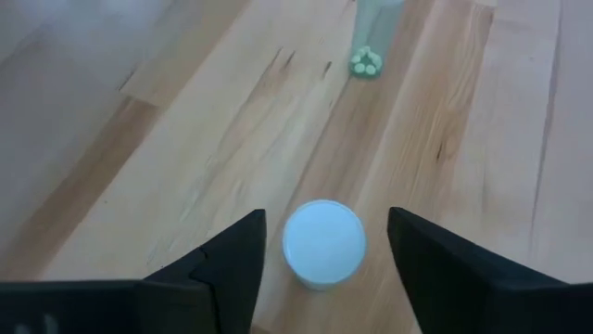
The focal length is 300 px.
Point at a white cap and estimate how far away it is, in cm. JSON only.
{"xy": [323, 243], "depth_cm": 9.3}
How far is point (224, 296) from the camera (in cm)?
6.5
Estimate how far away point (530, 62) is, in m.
0.20
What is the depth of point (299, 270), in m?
0.09
